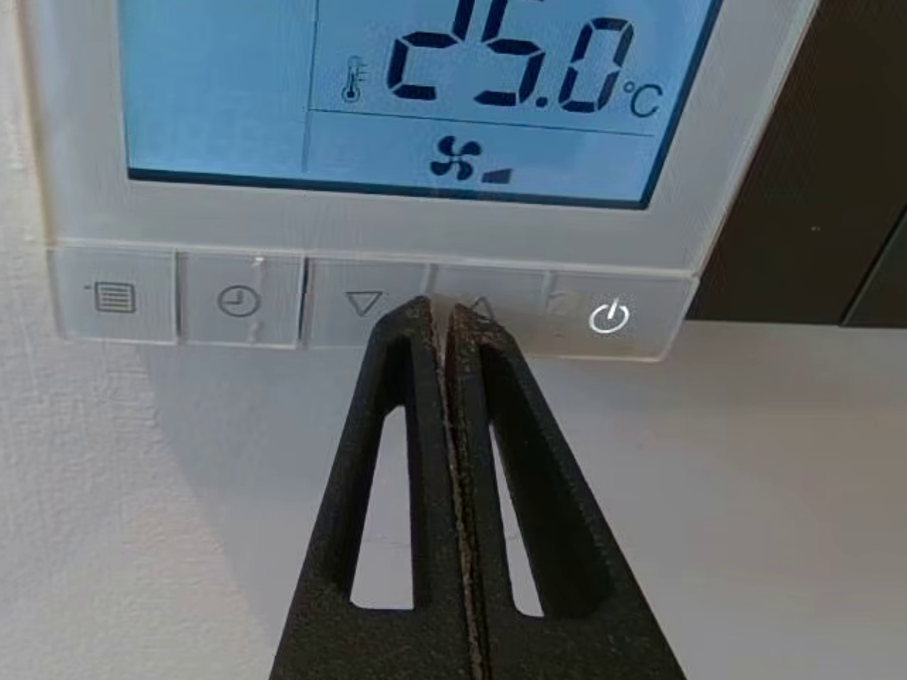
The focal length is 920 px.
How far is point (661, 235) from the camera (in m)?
0.12
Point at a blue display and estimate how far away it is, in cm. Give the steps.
Location: (417, 7)
Opposite edges: (121, 24), (709, 24)
Size in pixels = 709 - 121 = 588 px
True size ≈ 6.2 cm
Distance from the camera = focal length · true size / size in pixels = 920 · 6.2 / 588 = 9.7 cm
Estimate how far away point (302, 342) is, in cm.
12.3
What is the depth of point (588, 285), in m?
0.12
